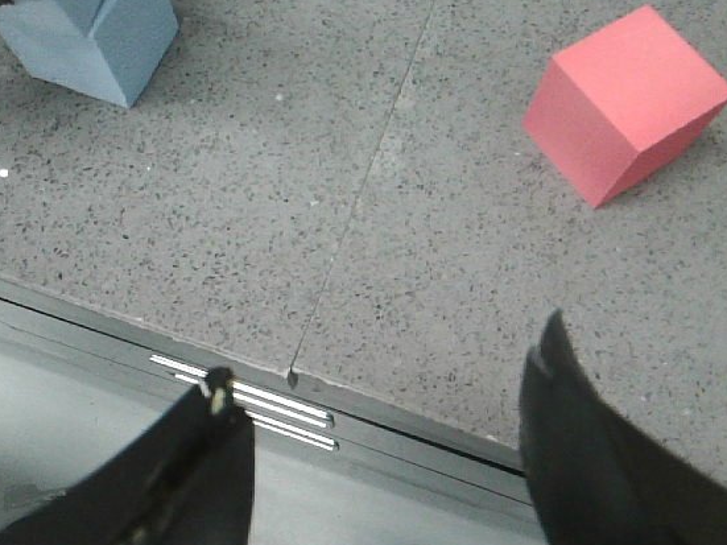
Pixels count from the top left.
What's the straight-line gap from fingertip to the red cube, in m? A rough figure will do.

0.23

